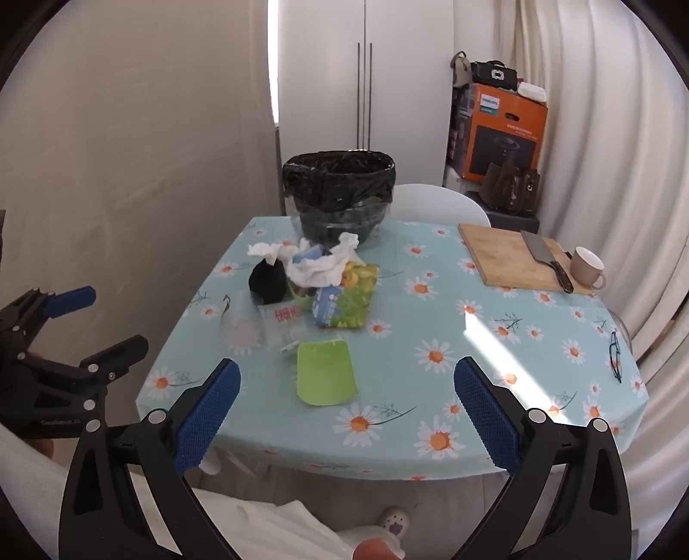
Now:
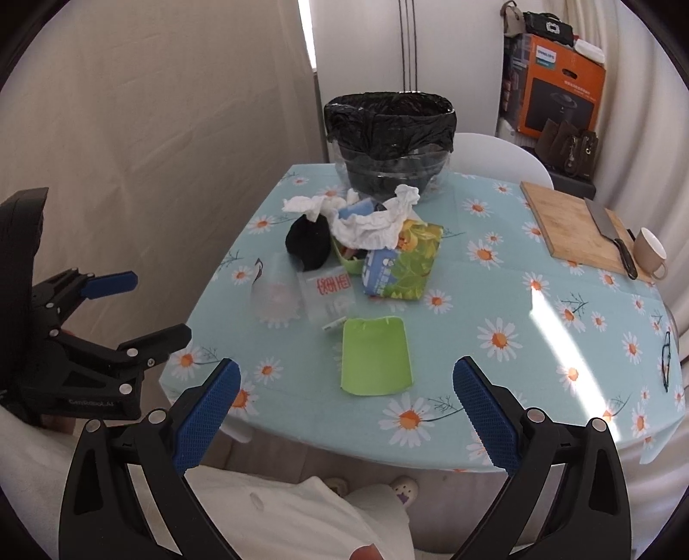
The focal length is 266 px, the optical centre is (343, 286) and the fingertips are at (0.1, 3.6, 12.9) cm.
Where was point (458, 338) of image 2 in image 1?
[397, 357]
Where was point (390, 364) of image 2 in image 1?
[338, 377]
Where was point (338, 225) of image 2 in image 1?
[292, 268]
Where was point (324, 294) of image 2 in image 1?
[281, 321]
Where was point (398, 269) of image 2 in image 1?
[342, 302]
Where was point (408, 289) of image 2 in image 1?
[351, 318]
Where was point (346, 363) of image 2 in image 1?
[301, 380]
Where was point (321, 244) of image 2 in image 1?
[278, 284]
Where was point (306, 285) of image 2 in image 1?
[266, 316]
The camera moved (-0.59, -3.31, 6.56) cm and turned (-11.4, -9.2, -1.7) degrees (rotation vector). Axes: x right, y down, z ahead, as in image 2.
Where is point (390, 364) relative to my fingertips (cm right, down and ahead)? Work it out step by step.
Match in image 1: (338, 377)
Lens distortion: small
Corrected for the turn = (338, 377) rotated by (11.4, 9.2, 1.7) degrees = (378, 322)
Disparity in y = 322 - 364 = -42 px
Pixels from centre = 322 - 286 = 36 px
Depth = (focal length · move down - pixels from centre · move ahead) / disparity = (266 · (-3.31) - 36 · 6.56) / (-42) = (-880.46 - 236.16) / (-42) = -1116.62 / (-42) = 26.6 cm
Right of the camera ≈ 4.9 cm
Down from the camera ≈ 8.2 cm
From the fingertips = (right, down, depth) - fingertips = (4.9, 8.2, 26.6) - (0.1, 3.6, 12.9) = (4.8, 4.6, 13.7) cm
Between the fingers? no
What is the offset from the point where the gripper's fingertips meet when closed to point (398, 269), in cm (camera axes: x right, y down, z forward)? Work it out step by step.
Match in image 1: (342, 302)
Lens distortion: small
Corrected for the turn = (342, 302) rotated by (11.4, 9.2, 1.7) degrees = (386, 249)
Disparity in y = 249 - 269 = -20 px
Pixels from centre = 249 - 286 = -37 px
Depth = (focal length · move down - pixels from centre · move ahead) / disparity = (266 · (-3.31) - (-37) · 6.56) / (-20) = (-880.46 - (-242.72)) / (-20) = -637.74 / (-20) = 31.9 cm
Right of the camera = (x - centre x) · depth / focal length = (398 - 343) · 31.9 / 266 = 6.6 cm
Down from the camera = (y - centre y) · depth / focal length = (269 - 286) · 31.9 / 266 = -2.0 cm
From the fingertips = (right, down, depth) - fingertips = (6.6, -2.0, 31.9) - (0.1, 3.6, 12.9) = (6.5, -5.6, 19.0) cm
Between the fingers? no
